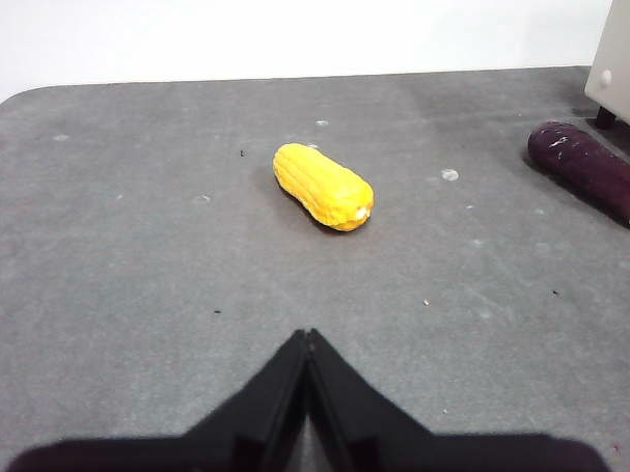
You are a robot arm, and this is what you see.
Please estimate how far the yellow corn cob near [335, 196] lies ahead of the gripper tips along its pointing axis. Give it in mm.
That'd be 236 mm.
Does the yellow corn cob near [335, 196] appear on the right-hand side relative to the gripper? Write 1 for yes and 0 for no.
1
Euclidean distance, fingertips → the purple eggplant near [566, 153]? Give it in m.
Looks like 0.382 m.
